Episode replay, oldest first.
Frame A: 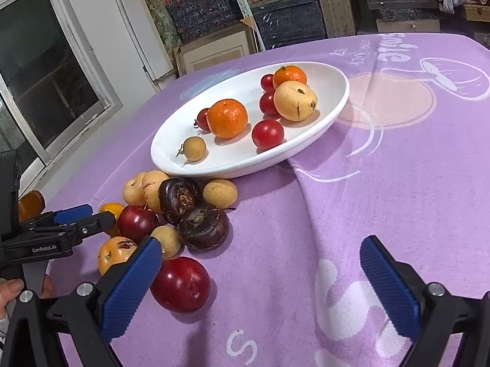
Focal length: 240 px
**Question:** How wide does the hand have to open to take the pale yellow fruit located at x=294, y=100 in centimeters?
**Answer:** Just about 4.8 cm.

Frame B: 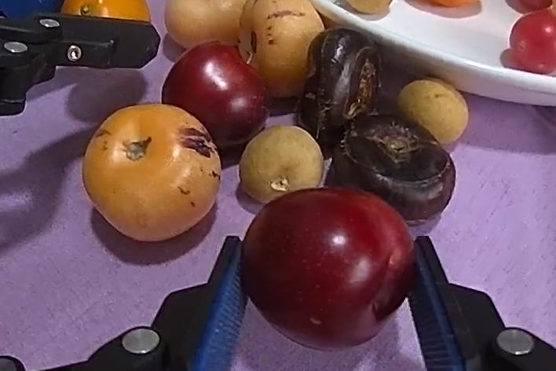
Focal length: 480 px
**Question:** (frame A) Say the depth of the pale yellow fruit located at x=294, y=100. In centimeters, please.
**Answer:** 24.1 cm from the camera.

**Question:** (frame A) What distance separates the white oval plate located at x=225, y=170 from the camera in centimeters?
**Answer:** Roughly 19.5 cm.

